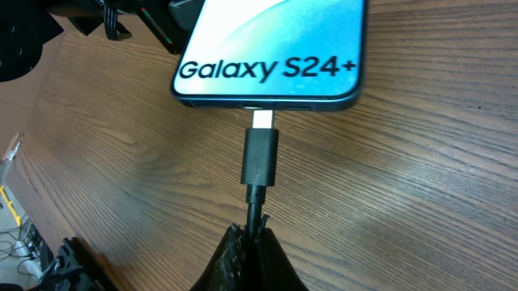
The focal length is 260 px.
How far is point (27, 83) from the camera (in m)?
0.687
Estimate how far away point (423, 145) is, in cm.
23.1
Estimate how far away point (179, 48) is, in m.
0.188
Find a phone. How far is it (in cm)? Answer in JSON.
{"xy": [272, 57], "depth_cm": 10.0}
